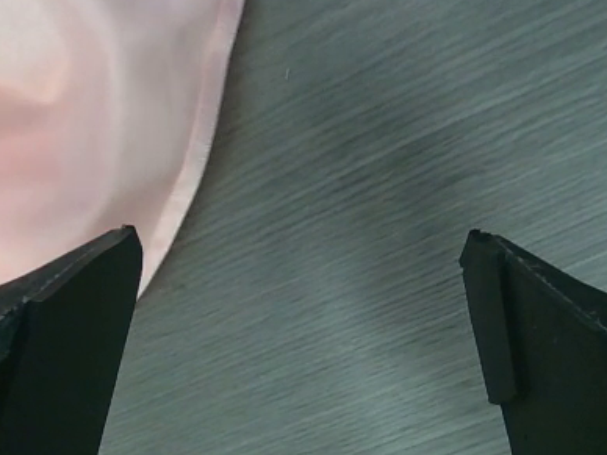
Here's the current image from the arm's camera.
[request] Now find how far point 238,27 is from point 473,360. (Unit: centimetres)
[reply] 16 cm
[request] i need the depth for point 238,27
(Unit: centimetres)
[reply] 24 cm
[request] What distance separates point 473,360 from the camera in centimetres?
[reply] 23 cm
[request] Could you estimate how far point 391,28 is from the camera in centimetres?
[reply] 22 cm
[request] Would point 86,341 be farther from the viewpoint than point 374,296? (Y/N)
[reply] N
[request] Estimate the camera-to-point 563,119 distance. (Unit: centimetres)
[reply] 21 cm
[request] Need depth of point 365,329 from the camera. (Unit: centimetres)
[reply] 24 cm
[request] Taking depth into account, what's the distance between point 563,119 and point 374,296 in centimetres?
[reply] 9 cm
